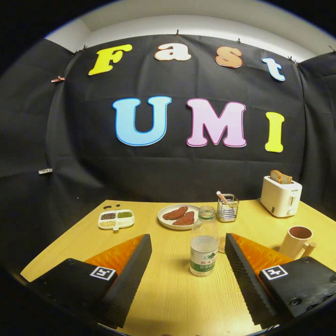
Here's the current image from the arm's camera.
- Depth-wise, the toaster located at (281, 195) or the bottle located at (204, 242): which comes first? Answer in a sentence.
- Of the toaster located at (281, 195) and the bottle located at (204, 242), nearest the camera position is the bottle.
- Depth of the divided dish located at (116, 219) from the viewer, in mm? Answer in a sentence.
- The depth of the divided dish located at (116, 219) is 561 mm.
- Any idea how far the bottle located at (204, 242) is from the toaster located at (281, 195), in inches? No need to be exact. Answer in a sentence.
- The actual distance between the bottle located at (204, 242) and the toaster located at (281, 195) is close to 18 in.
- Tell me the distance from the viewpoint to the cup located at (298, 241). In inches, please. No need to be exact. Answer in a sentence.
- The cup located at (298, 241) is at a depth of 9 in.
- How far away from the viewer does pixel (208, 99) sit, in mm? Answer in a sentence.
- Pixel (208, 99) has a depth from the camera of 760 mm.
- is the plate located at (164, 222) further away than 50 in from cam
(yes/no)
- no
